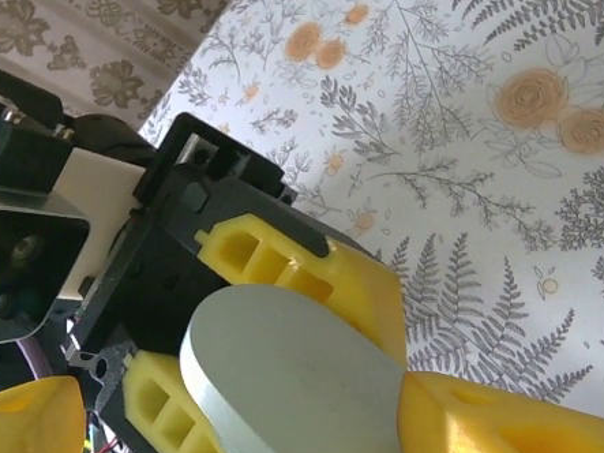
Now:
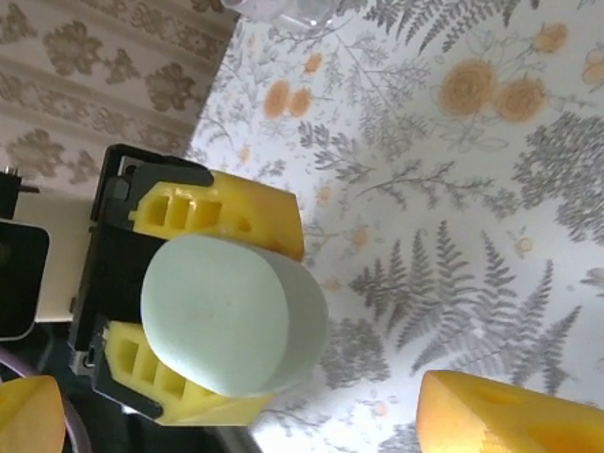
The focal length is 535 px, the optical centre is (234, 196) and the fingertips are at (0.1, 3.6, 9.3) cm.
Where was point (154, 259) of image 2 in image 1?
[214, 298]
